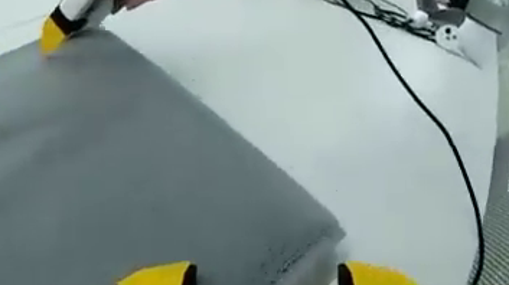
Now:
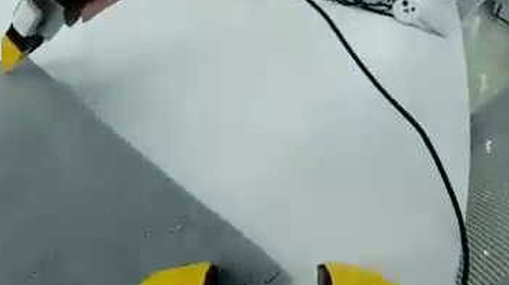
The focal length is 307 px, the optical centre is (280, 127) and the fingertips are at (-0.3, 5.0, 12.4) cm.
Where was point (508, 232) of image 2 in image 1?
out of view
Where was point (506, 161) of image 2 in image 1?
out of view
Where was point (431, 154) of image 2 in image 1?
[458, 164]
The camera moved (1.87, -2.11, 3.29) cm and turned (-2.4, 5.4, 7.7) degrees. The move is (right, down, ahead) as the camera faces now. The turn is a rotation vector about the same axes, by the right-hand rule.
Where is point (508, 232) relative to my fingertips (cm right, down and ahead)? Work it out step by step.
In image 1: out of view, so can't triangulate
Depth ≈ 16.9 cm
Right of the camera ≈ 16.8 cm
Down from the camera ≈ 7.7 cm
From the fingertips = (right, down, depth) - fingertips = (16.8, 7.7, 16.9) - (-0.3, 5.0, 12.4) = (17.1, 2.7, 4.5) cm
Is that point where the fingertips would close? no
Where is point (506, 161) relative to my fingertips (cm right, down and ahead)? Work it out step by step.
In image 1: out of view, so can't triangulate
Depth ≈ 22.0 cm
Right of the camera ≈ 20.5 cm
Down from the camera ≈ 3.1 cm
From the fingertips = (right, down, depth) - fingertips = (20.5, 3.1, 22.0) - (-0.3, 5.0, 12.4) = (20.8, -1.9, 9.6) cm
Is that point where the fingertips would close? no
